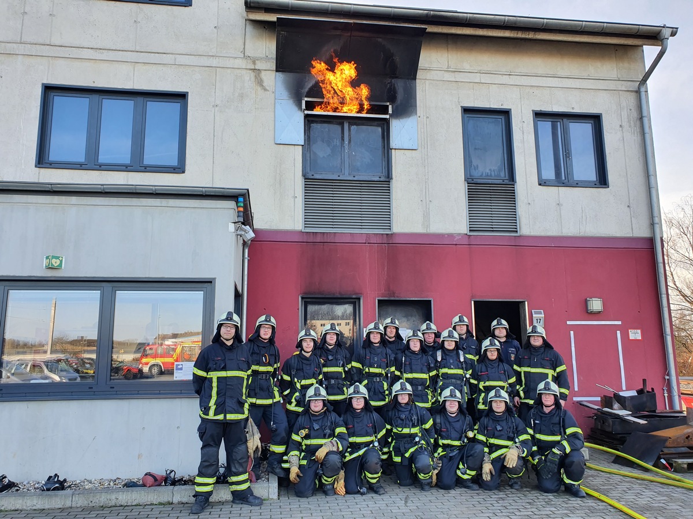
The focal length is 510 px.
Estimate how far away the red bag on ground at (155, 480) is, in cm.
615.6
